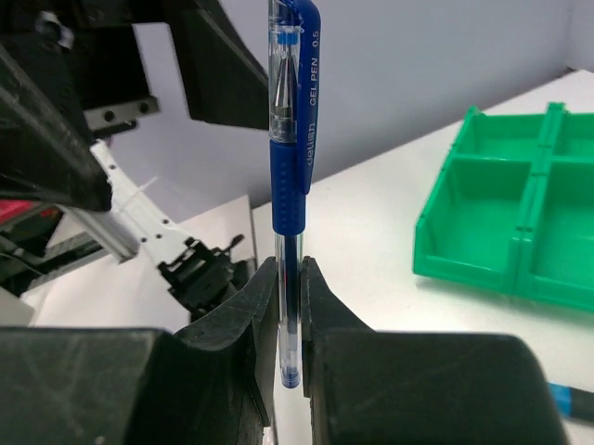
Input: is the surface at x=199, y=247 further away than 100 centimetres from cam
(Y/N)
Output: N
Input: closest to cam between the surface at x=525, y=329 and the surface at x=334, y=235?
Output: surface at x=525, y=329
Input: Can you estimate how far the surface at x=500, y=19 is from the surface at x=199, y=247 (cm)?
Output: 66.1
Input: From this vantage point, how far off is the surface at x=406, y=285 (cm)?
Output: 50.1
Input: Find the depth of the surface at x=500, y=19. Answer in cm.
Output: 65.3
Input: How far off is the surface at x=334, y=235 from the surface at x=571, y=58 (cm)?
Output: 59.4
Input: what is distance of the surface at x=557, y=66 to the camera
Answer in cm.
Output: 73.1
